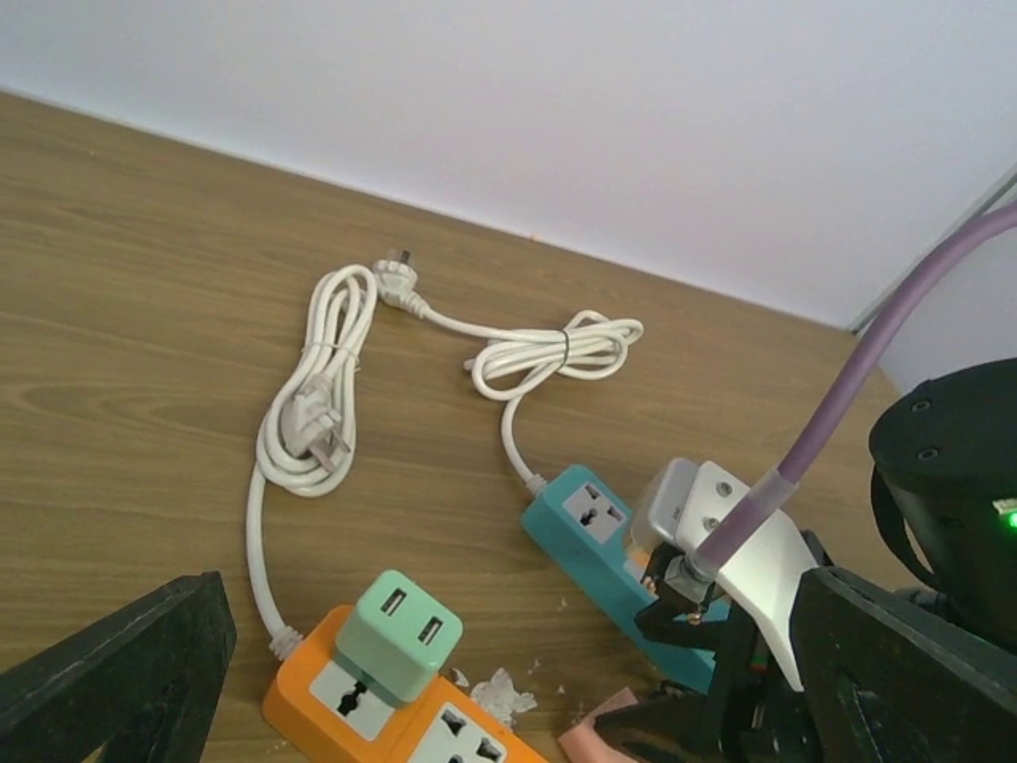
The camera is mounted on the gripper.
In reality, the green USB charger block is thirty-eight millimetres wide.
From the camera's viewpoint, the farther of the teal power strip @ <577, 520> and the orange power strip @ <315, 706> is the teal power strip.
